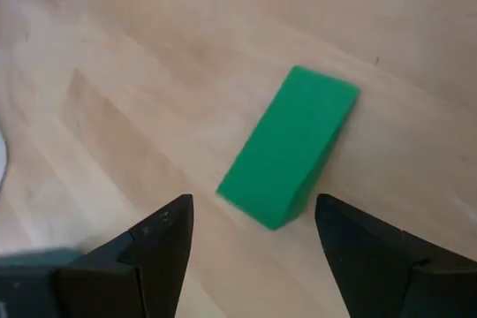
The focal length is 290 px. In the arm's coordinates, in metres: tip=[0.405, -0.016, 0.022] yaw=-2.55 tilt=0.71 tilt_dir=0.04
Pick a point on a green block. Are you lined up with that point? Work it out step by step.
Green block: at (291, 157)
Where the gripper would land if lowered vertically: (257, 211)
Error right in the picture ~ 0.010 m
Error up in the picture ~ 0.021 m
Picture right, in the arm's axes = (cos(yaw), sin(yaw)) = (cos(-2.55), sin(-2.55)) = (-0.830, -0.558)
Picture up, in the arm's axes = (-sin(yaw), cos(yaw)) = (0.558, -0.830)
Move = error right * picture right + error up * picture up = 0.010 * (-0.830, -0.558) + 0.021 * (0.558, -0.830) = (0.003, -0.023) m
Goal = tip + move = (0.405, -0.016) + (0.003, -0.023) = (0.408, -0.039) m
Length of the move = sqrt(0.003**2 + (-0.023)**2) = 0.023 m
Lined up (within 0.02 m)? 0.023 >= 0.02, so no
